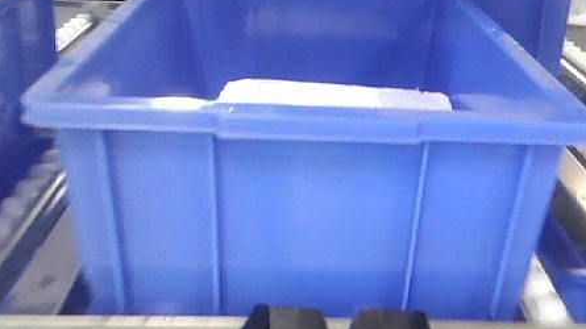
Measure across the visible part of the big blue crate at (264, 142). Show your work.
Actual size ~ 32.1 cm
Endpoints: (56, 139), (561, 147)
Size in the image = sqrt((561 - 56)**2 + (147 - 139)**2) = 505 px
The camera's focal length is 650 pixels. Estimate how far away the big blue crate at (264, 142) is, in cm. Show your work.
Depth = focal length * actual size / size in the image = 650 * 32.1 / 505 = 41.3 cm
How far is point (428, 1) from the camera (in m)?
0.817
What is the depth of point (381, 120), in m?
0.399
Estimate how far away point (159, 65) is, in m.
0.683
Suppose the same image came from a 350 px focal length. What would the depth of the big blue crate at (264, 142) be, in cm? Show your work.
Depth = focal length * actual size / size in the image = 350 * 32.1 / 505 = 22.2 cm
